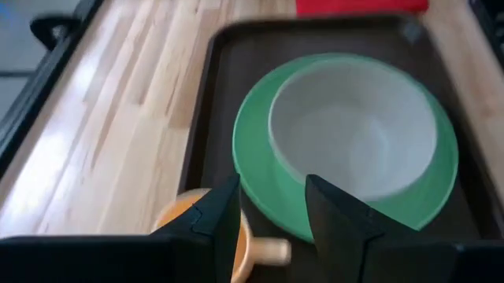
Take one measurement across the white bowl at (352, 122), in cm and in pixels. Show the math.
True span ≈ 16.8 cm
Edge pixels: (273, 103), (434, 148)
Span in the image = √((434 − 273)² + (148 − 103)²) = 167 px
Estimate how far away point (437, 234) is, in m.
0.27
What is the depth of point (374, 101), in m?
0.32
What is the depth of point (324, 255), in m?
0.09
